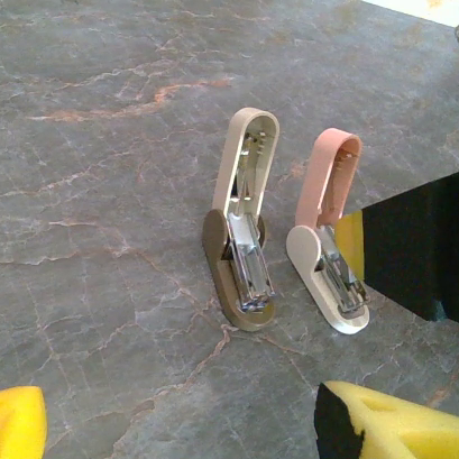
lateral offset of the tiny pink-and-white hinged stapler at pixel (332, 284) from the gripper fingers?
Right: 9 cm
Please tell me the depth of the tiny pink-and-white hinged stapler at pixel (332, 284) as seen from the camera.
25 cm
